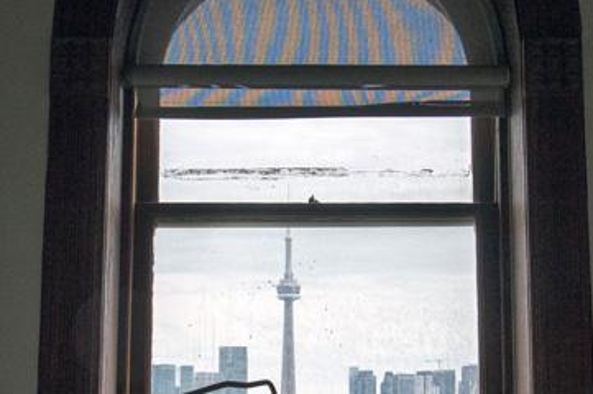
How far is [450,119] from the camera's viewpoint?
9.44 ft

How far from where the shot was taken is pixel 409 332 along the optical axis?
9.11 feet

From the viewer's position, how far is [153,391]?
9.09 ft

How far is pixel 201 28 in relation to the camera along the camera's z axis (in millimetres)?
2913

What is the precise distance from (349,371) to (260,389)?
0.22 m

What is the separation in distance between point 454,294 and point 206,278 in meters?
0.60

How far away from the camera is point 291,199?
2.84m

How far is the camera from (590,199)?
8.56ft

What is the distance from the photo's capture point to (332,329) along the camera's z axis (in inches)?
109

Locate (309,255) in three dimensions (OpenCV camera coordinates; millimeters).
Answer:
(32, 142, 2818)

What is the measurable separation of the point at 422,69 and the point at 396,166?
0.24 m

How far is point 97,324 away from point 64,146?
1.35 feet

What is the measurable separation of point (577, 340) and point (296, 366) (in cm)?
66

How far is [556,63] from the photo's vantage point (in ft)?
8.72

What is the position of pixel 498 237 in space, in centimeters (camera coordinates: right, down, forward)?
(49, 10, 280)

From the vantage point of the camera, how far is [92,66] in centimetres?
267

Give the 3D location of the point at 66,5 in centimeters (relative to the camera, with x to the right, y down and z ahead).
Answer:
(-53, -44, 270)

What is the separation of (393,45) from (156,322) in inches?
35.6
